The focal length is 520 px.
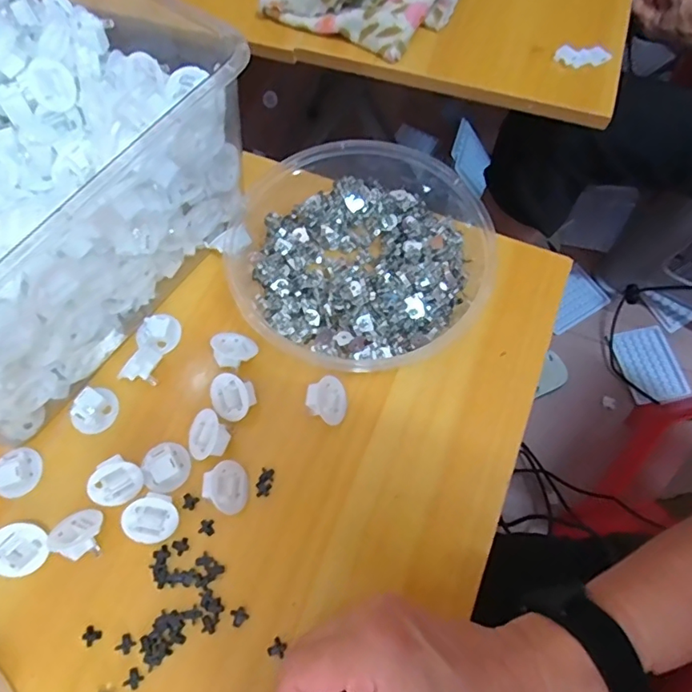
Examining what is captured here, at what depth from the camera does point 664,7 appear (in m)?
0.600

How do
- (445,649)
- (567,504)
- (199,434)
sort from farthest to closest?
(567,504)
(199,434)
(445,649)

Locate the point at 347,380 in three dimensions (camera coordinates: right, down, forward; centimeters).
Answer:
(0.1, 2.5, 36.5)

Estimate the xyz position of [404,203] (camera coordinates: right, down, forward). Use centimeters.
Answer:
(4.6, -11.2, 40.6)

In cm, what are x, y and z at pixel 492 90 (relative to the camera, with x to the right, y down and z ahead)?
(13.1, -22.9, 46.2)

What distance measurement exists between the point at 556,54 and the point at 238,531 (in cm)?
49.4

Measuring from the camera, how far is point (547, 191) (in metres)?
0.582

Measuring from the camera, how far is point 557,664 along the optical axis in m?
0.229

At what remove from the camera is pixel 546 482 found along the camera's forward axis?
78.5 cm

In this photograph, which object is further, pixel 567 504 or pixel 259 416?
pixel 567 504

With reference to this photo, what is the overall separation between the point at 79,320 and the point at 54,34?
20.5 centimetres

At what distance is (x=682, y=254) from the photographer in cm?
96.3

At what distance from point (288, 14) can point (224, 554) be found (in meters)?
0.478

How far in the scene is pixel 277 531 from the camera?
0.333m

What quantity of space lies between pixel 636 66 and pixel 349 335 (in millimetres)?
949

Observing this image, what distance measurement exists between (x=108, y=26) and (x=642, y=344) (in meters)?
0.893

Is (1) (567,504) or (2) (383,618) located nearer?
(2) (383,618)

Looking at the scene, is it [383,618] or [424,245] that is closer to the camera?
[383,618]

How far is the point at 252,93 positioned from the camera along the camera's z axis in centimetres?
110.4

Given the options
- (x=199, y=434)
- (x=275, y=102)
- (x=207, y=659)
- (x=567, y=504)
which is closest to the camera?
(x=207, y=659)

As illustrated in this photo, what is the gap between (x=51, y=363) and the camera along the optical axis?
12.94 inches

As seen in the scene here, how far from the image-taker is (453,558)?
321 millimetres

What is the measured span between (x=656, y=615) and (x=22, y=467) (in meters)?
0.377
